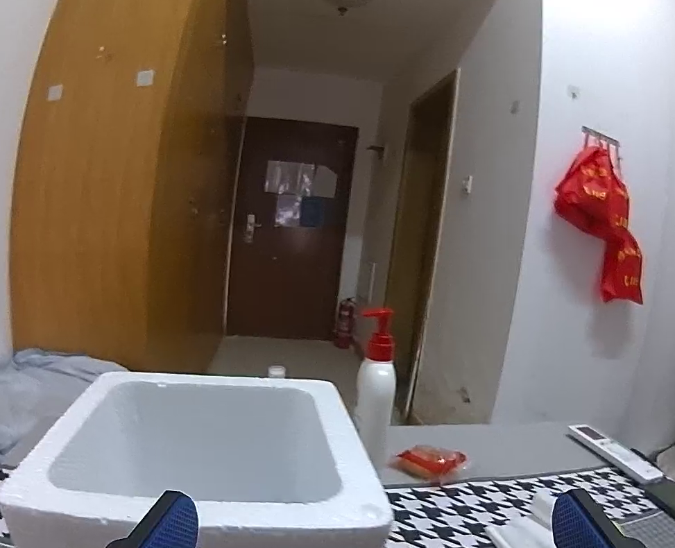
The camera's distance to pixel (157, 246) comes out to 5ft.
Pixel (201, 263) sits 8ft from the camera.
Looking at pixel (392, 153) and pixel (114, 307), what sits nearer the lens is pixel (114, 307).
The depth of pixel (642, 450) is 5ft.
Pixel (518, 250) sits 5ft from the camera.
